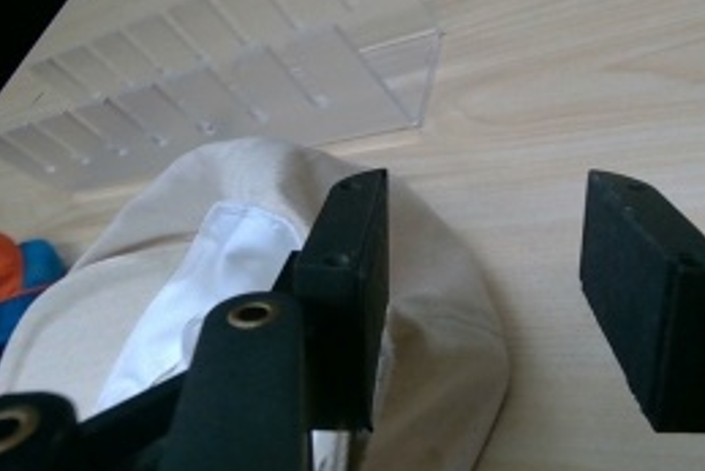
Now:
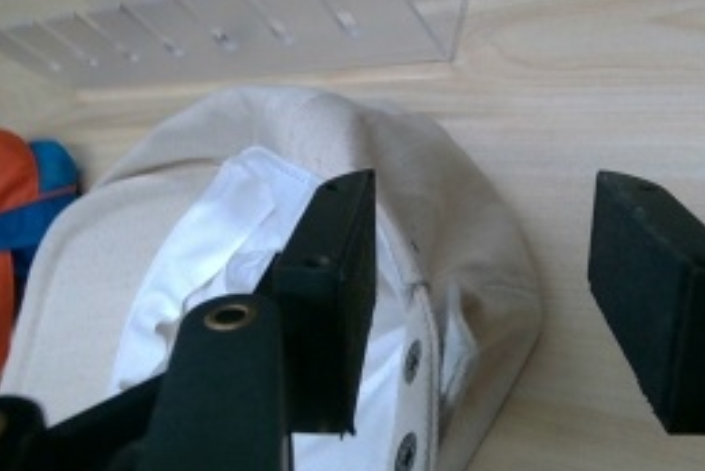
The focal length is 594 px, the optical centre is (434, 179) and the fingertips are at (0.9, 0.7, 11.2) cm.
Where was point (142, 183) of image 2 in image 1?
[116, 264]
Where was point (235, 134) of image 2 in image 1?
[201, 202]
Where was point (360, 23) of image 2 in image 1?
[334, 102]
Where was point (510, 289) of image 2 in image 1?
[464, 326]
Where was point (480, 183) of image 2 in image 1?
[440, 230]
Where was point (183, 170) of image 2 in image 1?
[157, 248]
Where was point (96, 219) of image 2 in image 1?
[69, 305]
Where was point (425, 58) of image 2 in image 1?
[394, 127]
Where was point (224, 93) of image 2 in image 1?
[186, 157]
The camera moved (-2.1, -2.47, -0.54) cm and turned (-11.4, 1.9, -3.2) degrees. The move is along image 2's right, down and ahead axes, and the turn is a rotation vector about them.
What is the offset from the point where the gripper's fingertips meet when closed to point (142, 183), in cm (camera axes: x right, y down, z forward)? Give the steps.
Same point in image 1: (116, 264)
Lens distortion: small
With the camera's turn undone = (116, 264) rotated by (11.4, -1.9, 3.2) degrees = (91, 127)
Parallax in y = 127 − 183 = -56 px
Pixels from centre = 127 − 179 = -52 px
Depth = (focal length × move down − pixels from centre × move ahead) ÷ parallax = (594 × (-2.47) − (-52) × (-0.54)) ÷ (-56) = (-1467.18 − 28.08) ÷ (-56) = -1495.26 ÷ (-56) = 26.7 cm
Right of the camera = (x − centre x) × depth ÷ focal length = (142 − 434) × 26.7 ÷ 594 = -13.1 cm
Down from the camera = (y − centre y) × depth ÷ focal length = (183 − 179) × 26.7 ÷ 594 = 0.2 cm
From the fingertips = (right, down, depth) − fingertips = (-13.1, 0.2, 26.7) − (0.9, 0.7, 11.2) = (-14.0, -0.5, 15.5) cm
Would closing now pinch that exact spot? no
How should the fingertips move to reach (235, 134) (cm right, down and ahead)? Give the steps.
Same point in image 1: (201, 202)
Lens distortion: small
With the camera's turn undone = (201, 202) rotated by (11.4, -1.9, 3.2) degrees = (177, 68)
Parallax in y = 68 − 134 = -66 px
Pixels from centre = 68 − 179 = -111 px
Depth = (focal length × move down − pixels from centre × move ahead) ÷ parallax = (594 × (-2.47) − (-111) × (-0.54)) ÷ (-66) = (-1467.18 − 59.94) ÷ (-66) = -1527.12 ÷ (-66) = 23.1 cm
Right of the camera = (x − centre x) × depth ÷ focal length = (235 − 434) × 23.1 ÷ 594 = -7.7 cm
Down from the camera = (y − centre y) × depth ÷ focal length = (134 − 179) × 23.1 ÷ 594 = -1.8 cm
From the fingertips = (right, down, depth) − fingertips = (-7.7, -1.8, 23.1) − (0.9, 0.7, 11.2) = (-8.6, -2.5, 11.9) cm
Would closing now pinch that exact spot? no
